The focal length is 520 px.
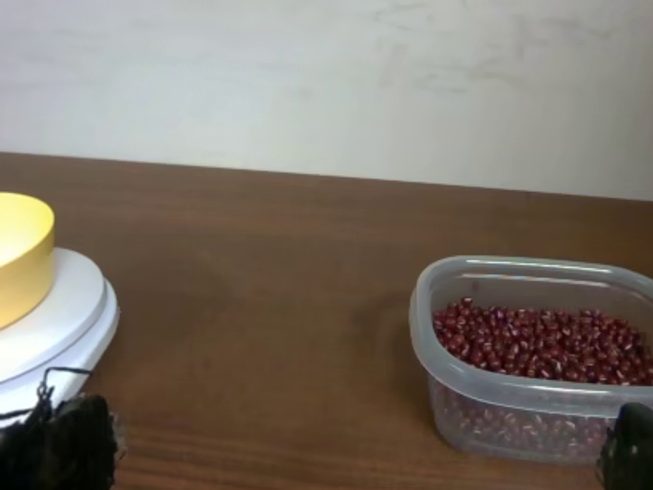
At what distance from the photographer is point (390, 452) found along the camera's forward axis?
292 mm

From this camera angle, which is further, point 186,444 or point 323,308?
point 323,308

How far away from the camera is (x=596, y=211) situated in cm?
56.5

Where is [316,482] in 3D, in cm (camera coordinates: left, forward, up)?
(0.4, 27.6, -12.5)

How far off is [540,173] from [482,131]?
0.291ft

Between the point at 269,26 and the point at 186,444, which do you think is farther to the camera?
the point at 269,26

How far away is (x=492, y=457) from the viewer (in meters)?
0.287

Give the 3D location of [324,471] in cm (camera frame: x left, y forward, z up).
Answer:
(0.0, 28.2, -12.2)

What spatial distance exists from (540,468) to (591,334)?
89 mm

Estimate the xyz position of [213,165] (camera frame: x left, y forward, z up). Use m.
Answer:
(0.138, 0.650, 0.099)

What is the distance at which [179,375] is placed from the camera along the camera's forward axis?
0.342 meters

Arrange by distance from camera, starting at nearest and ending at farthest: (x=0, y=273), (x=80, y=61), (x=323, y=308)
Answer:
(x=0, y=273)
(x=323, y=308)
(x=80, y=61)

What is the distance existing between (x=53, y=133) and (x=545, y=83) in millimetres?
583

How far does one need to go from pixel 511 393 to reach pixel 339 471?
106 millimetres

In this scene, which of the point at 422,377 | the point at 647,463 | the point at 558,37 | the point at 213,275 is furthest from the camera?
the point at 558,37

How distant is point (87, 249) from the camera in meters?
0.475

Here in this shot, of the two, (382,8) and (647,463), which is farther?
(382,8)

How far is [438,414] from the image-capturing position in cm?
29.0

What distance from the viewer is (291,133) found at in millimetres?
615

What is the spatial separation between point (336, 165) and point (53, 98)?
34.2cm

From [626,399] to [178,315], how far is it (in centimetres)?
29.9

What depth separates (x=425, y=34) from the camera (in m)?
0.541

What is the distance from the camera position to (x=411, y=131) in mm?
596
